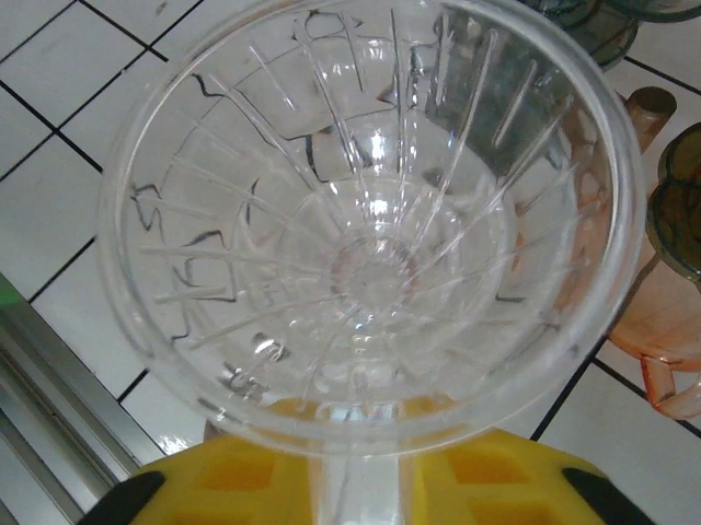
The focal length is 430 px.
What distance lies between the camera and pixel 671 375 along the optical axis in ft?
0.745

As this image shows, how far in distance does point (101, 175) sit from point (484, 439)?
33.7 cm

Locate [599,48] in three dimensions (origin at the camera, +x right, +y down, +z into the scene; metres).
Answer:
(0.112, -0.098, 0.193)

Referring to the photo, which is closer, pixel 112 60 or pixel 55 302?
pixel 55 302

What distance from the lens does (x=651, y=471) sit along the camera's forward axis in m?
0.223

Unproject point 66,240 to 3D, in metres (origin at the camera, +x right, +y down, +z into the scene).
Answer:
(-0.201, -0.019, 0.304)

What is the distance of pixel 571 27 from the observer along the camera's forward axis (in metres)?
0.194

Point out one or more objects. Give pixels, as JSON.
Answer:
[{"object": "clear ribbed glass dripper", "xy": [372, 219]}]

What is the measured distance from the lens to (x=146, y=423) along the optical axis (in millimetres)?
257

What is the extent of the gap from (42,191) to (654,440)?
429 mm

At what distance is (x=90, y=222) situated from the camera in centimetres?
30.7

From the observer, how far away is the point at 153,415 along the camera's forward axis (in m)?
0.258

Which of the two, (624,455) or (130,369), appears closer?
(624,455)

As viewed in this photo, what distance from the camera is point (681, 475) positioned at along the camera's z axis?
22.1 centimetres

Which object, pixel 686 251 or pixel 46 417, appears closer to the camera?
pixel 686 251

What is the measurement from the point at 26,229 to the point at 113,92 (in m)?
0.126

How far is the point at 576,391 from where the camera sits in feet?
0.785

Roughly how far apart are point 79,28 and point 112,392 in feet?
1.034
